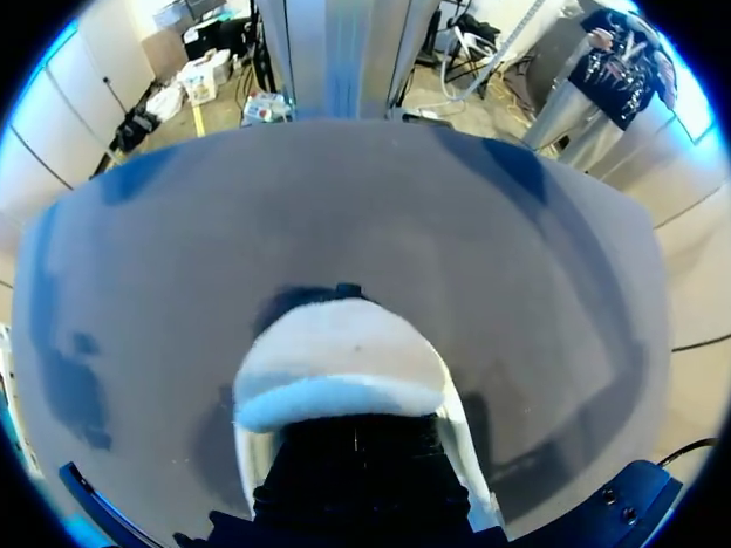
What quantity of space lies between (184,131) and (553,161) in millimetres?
1900

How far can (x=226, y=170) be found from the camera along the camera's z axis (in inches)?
7.21

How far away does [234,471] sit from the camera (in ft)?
0.389

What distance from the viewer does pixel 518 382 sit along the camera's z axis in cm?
15.9

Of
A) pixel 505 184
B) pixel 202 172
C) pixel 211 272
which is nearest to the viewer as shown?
pixel 211 272

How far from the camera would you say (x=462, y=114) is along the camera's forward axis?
134.9cm

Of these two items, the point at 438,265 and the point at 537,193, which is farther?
the point at 537,193

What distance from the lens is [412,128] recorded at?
8.52 inches

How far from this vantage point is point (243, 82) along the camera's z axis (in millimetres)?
1296

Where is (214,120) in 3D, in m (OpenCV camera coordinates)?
(-0.976, -1.014, 1.164)

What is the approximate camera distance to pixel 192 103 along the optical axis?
3.816ft

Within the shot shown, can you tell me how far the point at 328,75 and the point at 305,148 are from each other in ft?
1.122

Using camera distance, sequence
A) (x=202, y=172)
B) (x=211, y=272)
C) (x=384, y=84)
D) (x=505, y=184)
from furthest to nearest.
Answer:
1. (x=384, y=84)
2. (x=505, y=184)
3. (x=202, y=172)
4. (x=211, y=272)

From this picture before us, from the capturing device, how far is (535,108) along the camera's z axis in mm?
1484

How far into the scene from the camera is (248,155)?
0.622ft

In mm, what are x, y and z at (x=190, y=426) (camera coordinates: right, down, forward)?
(-131, 114, 124)

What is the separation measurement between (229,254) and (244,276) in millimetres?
23

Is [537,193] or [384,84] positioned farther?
[384,84]

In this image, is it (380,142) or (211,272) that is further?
(380,142)

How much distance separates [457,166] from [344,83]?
14.50 inches

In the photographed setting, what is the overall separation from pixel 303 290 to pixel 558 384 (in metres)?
0.238

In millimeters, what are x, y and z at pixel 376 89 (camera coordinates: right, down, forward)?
(27, -418, 448)

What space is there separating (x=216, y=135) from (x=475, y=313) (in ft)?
0.969
